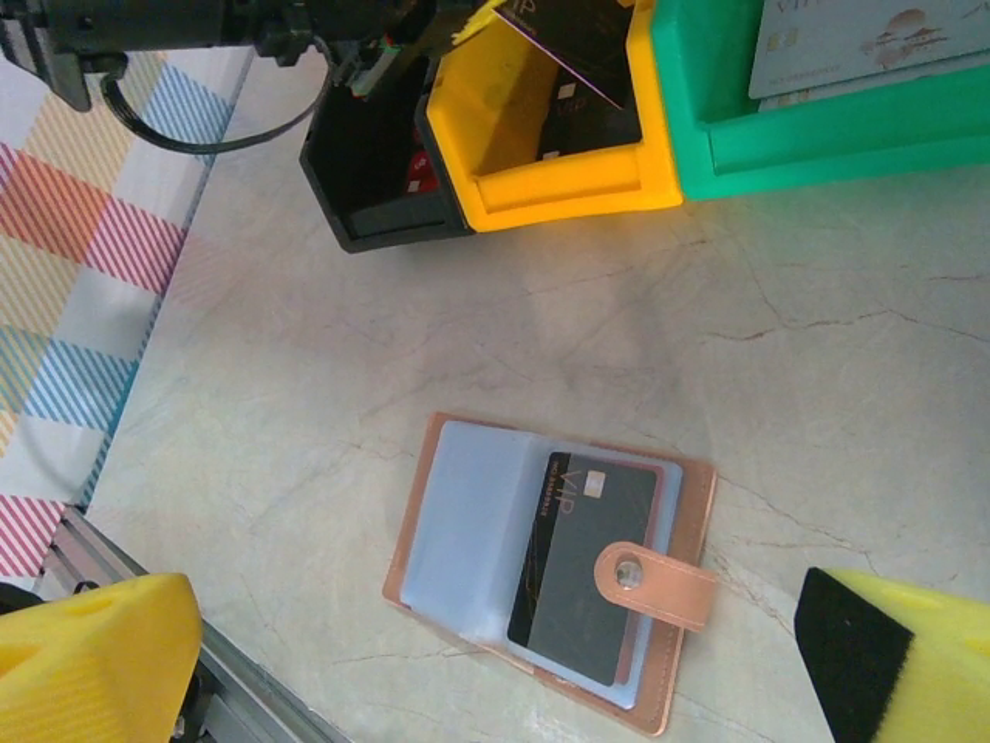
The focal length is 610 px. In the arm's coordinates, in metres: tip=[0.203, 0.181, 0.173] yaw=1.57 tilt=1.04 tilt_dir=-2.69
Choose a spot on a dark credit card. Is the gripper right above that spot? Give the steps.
Dark credit card: at (580, 565)
Going straight down, the gripper lands at: (779, 627)
Error right in the image ~ -0.073 m
Error up in the image ~ 0.027 m
Image right, in the arm's axes = (cos(yaw), sin(yaw)) = (cos(1.57), sin(1.57)) = (0.001, 1.000)
Image up, in the arm's axes = (-sin(yaw), cos(yaw)) = (-1.000, 0.001)
Move = error right * image right + error up * image up = -0.073 * (0.001, 1.000) + 0.027 * (-1.000, 0.001) = (-0.027, -0.073) m
New position = tip + move = (0.203, 0.181) + (-0.027, -0.073) = (0.176, 0.108) m
Length of the move = sqrt((-0.027)**2 + (-0.073)**2) = 0.078 m
Lined up (within 0.02 m)? 0.078 >= 0.02, so no
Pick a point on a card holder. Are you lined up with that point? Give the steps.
Card holder: at (464, 527)
Going straight down, the gripper lands at: (779, 627)
Error right in the image ~ -0.129 m
Error up in the image ~ 0.049 m
Image right, in the arm's axes = (cos(yaw), sin(yaw)) = (cos(1.57), sin(1.57)) = (0.001, 1.000)
Image up, in the arm's axes = (-sin(yaw), cos(yaw)) = (-1.000, 0.001)
Move = error right * image right + error up * image up = -0.129 * (0.001, 1.000) + 0.049 * (-1.000, 0.001) = (-0.049, -0.129) m
New position = tip + move = (0.203, 0.181) + (-0.049, -0.129) = (0.154, 0.052) m
Length of the move = sqrt((-0.049)**2 + (-0.129)**2) = 0.138 m
Lined up (within 0.02 m)? 0.138 >= 0.02, so no
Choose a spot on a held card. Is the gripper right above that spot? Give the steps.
Held card: at (570, 44)
Going straight down, the gripper lands at: (779, 627)
Error right in the image ~ -0.021 m
Error up in the image ~ 0.237 m
Image right, in the arm's axes = (cos(yaw), sin(yaw)) = (cos(1.57), sin(1.57)) = (0.001, 1.000)
Image up, in the arm's axes = (-sin(yaw), cos(yaw)) = (-1.000, 0.001)
Move = error right * image right + error up * image up = -0.021 * (0.001, 1.000) + 0.237 * (-1.000, 0.001) = (-0.237, -0.021) m
New position = tip + move = (0.203, 0.181) + (-0.237, -0.021) = (-0.034, 0.160) m
Length of the move = sqrt((-0.237)**2 + (-0.021)**2) = 0.238 m
Lined up (within 0.02 m)? 0.238 >= 0.02, so no
